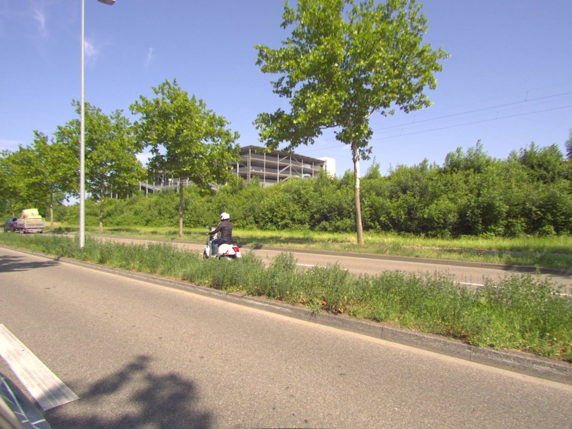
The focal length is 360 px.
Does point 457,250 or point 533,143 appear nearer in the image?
point 457,250

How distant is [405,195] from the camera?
26.6 metres

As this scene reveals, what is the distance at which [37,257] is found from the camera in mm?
14462

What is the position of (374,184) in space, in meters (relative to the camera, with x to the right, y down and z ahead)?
(7.25, -2.40, 29.21)

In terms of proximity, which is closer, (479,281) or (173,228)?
(479,281)

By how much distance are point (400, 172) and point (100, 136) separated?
27.0m

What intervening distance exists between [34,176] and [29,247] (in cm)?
3351

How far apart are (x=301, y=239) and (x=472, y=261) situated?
578 inches

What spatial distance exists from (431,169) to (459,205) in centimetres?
1056

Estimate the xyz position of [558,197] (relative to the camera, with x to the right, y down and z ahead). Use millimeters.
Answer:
(15271, -954, 19700)

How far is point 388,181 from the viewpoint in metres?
34.2

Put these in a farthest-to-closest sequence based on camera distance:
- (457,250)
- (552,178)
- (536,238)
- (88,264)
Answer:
(552,178) → (536,238) → (457,250) → (88,264)

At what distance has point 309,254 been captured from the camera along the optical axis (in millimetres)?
15169

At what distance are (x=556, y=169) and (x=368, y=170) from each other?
15271mm

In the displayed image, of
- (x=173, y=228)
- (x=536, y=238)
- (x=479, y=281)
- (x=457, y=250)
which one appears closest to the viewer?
(x=479, y=281)

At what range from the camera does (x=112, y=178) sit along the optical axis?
116 ft

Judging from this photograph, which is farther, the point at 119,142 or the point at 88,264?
the point at 119,142

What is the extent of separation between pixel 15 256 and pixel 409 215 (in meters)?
22.9

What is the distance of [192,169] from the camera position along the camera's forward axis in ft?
80.1

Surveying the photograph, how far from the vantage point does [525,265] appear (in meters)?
10.1

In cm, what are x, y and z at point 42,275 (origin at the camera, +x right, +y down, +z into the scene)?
(-645, 158, 959)

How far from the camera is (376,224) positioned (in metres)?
26.3

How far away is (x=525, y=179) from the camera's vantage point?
77.3 feet
